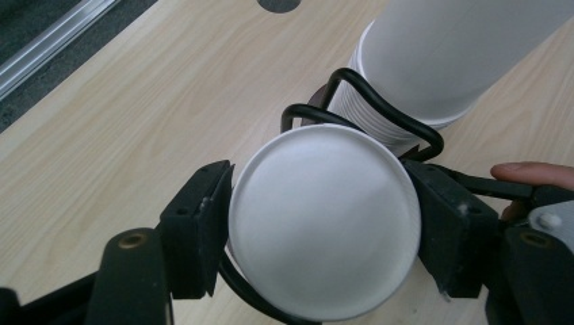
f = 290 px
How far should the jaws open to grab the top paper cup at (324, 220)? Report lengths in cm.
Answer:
about 5.4 cm
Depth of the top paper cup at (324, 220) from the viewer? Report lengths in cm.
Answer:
about 8.4 cm
